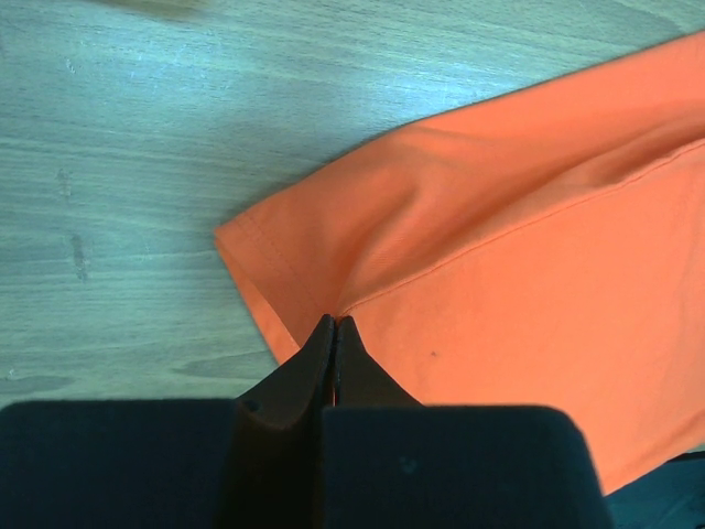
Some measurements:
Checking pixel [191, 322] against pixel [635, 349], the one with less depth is pixel [191, 322].
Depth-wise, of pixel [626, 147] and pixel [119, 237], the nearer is pixel [119, 237].
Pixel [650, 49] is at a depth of 24.7 centimetres.
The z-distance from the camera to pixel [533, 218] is 25.7 centimetres.
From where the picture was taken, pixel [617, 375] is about 32.5 centimetres away.
